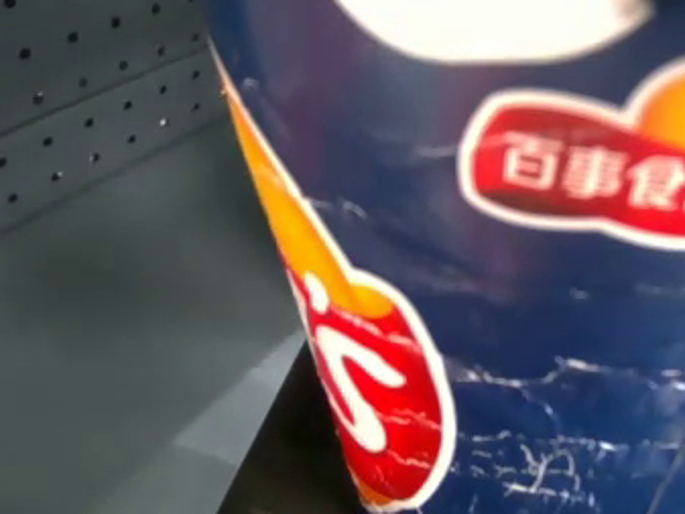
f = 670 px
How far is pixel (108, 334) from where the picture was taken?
~34.2 centimeters
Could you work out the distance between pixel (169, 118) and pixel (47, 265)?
~12.3 centimeters
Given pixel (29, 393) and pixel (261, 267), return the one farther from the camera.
pixel (261, 267)
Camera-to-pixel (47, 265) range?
~36.4 centimeters
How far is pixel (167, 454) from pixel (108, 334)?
~7.2 centimeters
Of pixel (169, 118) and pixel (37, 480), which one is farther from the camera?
pixel (169, 118)
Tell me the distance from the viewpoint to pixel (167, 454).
~30.3 centimeters
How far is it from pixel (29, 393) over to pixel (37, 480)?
~4.3 centimeters
